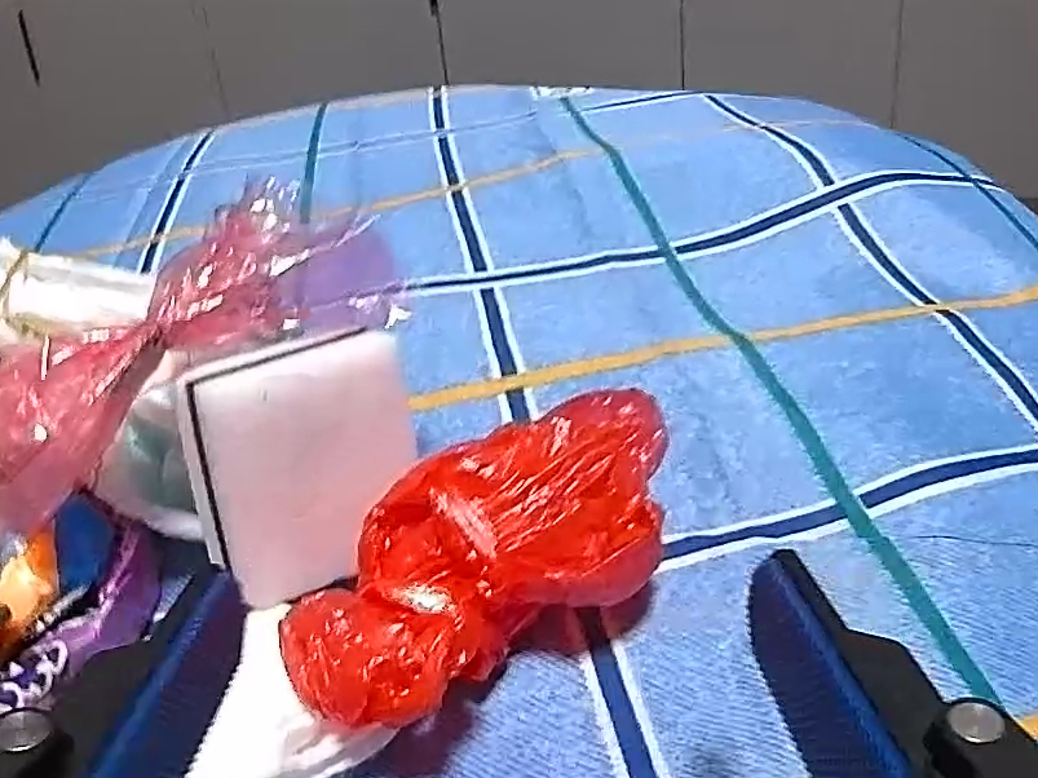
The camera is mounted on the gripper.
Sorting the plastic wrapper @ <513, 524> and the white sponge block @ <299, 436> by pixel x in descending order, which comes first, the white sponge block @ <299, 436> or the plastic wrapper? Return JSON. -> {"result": "the plastic wrapper"}
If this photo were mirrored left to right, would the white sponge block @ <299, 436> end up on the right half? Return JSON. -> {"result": "yes"}
